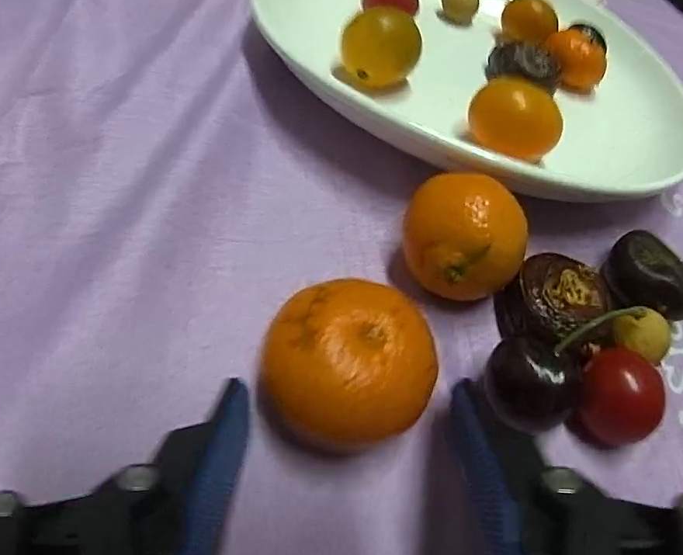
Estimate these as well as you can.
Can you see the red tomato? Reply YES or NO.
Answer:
YES
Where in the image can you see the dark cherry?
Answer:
(531, 383)
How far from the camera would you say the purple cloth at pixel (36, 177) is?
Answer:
Approx. 15.8 cm
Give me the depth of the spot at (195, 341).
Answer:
Approx. 13.3 cm
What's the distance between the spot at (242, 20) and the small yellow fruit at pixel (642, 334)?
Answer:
Approx. 24.5 cm
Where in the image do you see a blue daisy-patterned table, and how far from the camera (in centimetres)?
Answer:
Not in view
